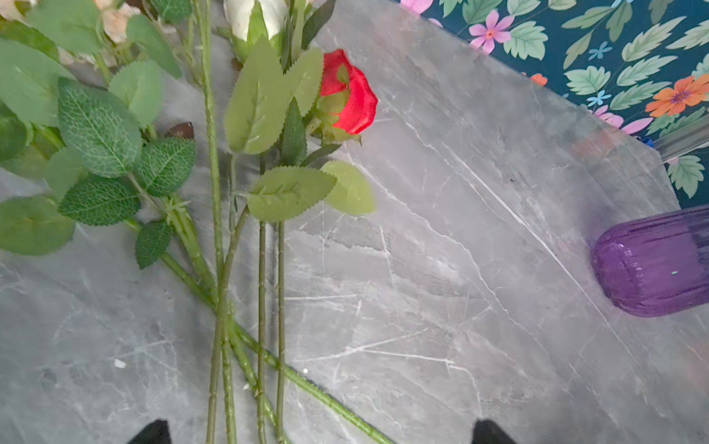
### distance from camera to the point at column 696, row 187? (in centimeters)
I'd estimate 72.3 cm.

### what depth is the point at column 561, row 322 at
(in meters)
I'd say 0.386 m.

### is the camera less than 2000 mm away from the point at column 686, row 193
yes

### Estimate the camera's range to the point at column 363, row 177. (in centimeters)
Roughly 29.3 cm from the viewpoint.

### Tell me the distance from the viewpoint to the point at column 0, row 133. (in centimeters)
Close to 18.4 cm.

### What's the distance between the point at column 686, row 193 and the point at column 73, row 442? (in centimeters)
Around 96.5 cm, point to point.

